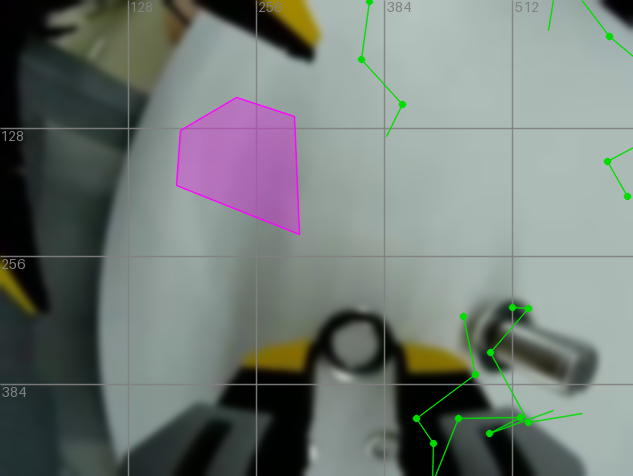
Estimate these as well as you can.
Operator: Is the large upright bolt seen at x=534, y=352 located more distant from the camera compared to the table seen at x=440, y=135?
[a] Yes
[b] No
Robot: b
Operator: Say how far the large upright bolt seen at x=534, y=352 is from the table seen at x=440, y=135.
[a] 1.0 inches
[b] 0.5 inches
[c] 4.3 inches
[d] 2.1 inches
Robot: c
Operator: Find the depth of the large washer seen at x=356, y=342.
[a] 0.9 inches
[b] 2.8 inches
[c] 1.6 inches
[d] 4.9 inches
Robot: d
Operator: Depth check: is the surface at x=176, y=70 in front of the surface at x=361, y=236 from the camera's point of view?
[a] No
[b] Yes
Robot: a
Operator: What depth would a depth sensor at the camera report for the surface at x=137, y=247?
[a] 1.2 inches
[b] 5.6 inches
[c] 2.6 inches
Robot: b
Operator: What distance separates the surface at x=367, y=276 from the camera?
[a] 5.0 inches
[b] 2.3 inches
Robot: a
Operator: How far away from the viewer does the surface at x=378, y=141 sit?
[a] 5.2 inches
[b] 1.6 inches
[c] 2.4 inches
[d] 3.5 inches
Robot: a
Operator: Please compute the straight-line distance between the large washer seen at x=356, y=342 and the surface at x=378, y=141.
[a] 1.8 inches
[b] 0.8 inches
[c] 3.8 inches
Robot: c
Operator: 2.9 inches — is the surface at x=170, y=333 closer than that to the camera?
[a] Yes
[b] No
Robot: b
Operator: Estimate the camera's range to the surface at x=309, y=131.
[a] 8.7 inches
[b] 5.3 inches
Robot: b
